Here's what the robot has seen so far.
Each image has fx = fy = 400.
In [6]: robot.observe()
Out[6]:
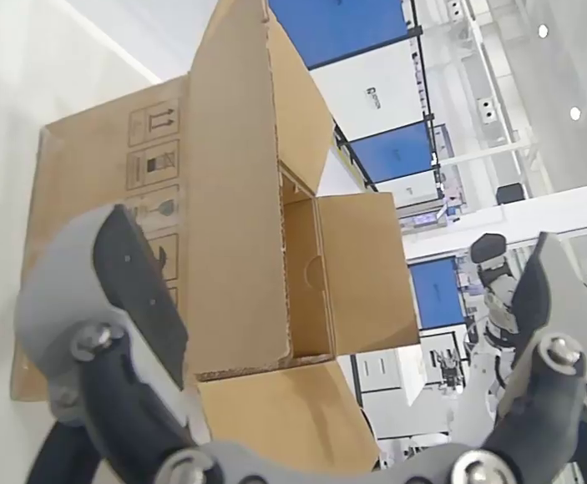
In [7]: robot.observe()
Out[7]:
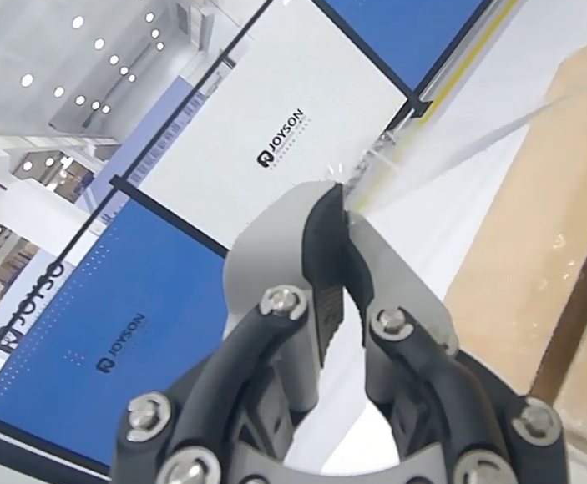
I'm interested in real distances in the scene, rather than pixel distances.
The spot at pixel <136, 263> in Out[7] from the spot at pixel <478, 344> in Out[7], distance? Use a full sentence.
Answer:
As the crow flies, the spot at pixel <136, 263> in Out[7] to the spot at pixel <478, 344> in Out[7] is 221.1 cm.
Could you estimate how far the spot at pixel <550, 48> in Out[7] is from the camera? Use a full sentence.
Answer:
Relative to the camera, the spot at pixel <550, 48> in Out[7] sits at a depth of 171.4 cm.
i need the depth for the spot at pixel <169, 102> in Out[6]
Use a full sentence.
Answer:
The picture puts the spot at pixel <169, 102> in Out[6] at a depth of 32.1 cm.
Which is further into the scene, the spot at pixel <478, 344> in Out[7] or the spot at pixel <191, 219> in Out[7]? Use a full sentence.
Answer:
Of the spot at pixel <478, 344> in Out[7] and the spot at pixel <191, 219> in Out[7], the more remote from the camera is the spot at pixel <191, 219> in Out[7].
